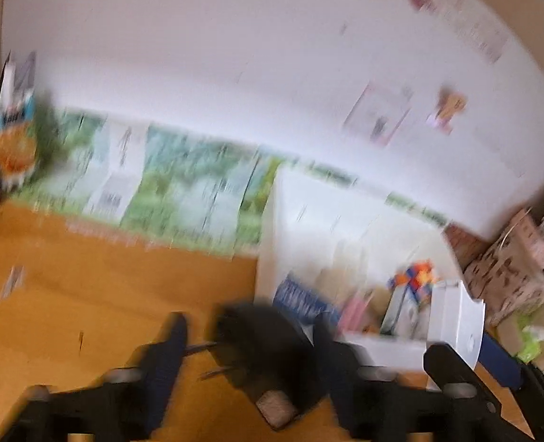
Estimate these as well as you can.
How far back from the lens is the point at (34, 307)?
Answer: I'd say 217 mm.
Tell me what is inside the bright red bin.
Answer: The bin is white rather than red, and it holds several items of different colours.
How far off is the spot at (108, 290) from whoever took this picture?
Answer: Estimated at 270 mm.
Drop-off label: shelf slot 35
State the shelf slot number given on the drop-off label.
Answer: The drop-off label gives shelf slot 35.
How far is the point at (413, 274) to the point at (34, 307)?
Answer: Looks like 492 mm.
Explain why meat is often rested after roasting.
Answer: Resting lets the juices settle back through the meat, so less runs out when it is carved.
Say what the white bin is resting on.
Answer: The white bin is resting on an orange-brown, wood-coloured surface.
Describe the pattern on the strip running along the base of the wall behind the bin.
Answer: The strip has a patchy pattern of green and white.
I'd like to know which is nearer the camera: the point at (413, 274) or the spot at (307, 300).
Answer: The spot at (307, 300) is closer to the camera.
